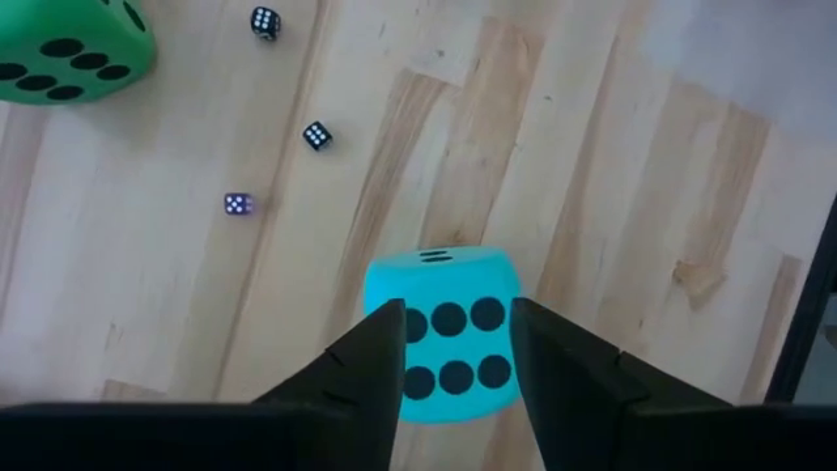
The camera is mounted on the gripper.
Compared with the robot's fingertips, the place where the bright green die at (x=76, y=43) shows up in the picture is higher.
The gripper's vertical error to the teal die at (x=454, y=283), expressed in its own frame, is 3.4 cm down.
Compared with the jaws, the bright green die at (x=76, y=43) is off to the left.
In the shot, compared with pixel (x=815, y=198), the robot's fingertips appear lower.
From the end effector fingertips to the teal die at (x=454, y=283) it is 9.4 cm.
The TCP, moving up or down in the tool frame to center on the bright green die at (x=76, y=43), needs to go 7.5 cm up.
